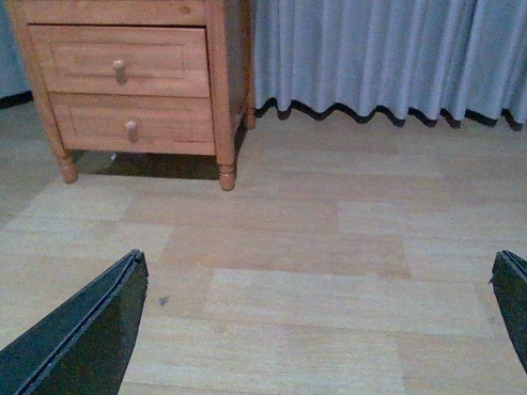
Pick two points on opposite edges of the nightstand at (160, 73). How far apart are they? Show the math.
True size: about 53.5 cm
Opposite edges: (28, 72), (253, 74)
Size in pixels = sqrt((253 - 28)^2 + (74 - 72)^2) = 225 px
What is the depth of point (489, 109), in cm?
124.7
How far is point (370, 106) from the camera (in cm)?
128.7
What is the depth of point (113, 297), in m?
0.084
